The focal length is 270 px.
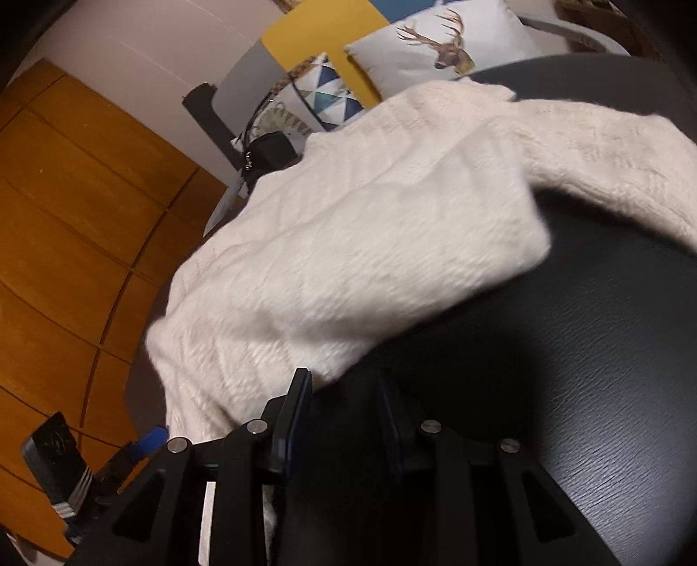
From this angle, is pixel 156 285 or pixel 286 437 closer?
pixel 286 437

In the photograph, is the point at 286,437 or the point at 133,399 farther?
the point at 133,399

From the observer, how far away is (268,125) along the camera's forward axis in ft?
2.329

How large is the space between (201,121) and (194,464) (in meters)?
1.383

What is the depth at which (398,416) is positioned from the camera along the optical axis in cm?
8.1

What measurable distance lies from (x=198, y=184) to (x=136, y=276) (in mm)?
708

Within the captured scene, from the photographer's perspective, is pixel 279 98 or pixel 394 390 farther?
pixel 279 98

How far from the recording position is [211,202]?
1.407 metres

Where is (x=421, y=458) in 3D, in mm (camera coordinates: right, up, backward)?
(21, -44, -64)

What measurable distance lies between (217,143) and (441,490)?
1.392m

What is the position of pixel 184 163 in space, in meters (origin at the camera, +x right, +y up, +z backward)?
(-0.989, 0.856, -1.255)

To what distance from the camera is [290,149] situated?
713 millimetres

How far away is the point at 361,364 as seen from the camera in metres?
0.126

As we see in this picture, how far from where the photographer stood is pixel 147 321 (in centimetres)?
92.5

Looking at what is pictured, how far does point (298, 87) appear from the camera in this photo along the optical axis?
0.587 metres

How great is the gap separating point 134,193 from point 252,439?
1.542 metres

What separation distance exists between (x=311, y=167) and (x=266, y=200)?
63 millimetres

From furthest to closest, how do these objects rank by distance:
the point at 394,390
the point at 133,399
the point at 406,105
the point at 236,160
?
the point at 236,160 > the point at 133,399 > the point at 406,105 > the point at 394,390

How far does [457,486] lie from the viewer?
0.049 meters

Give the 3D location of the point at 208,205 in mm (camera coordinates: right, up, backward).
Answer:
(-828, 589, -1388)

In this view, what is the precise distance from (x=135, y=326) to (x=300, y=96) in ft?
3.766

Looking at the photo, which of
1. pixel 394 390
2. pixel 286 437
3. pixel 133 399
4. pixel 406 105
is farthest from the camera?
pixel 133 399

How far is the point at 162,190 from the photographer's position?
1.133 meters
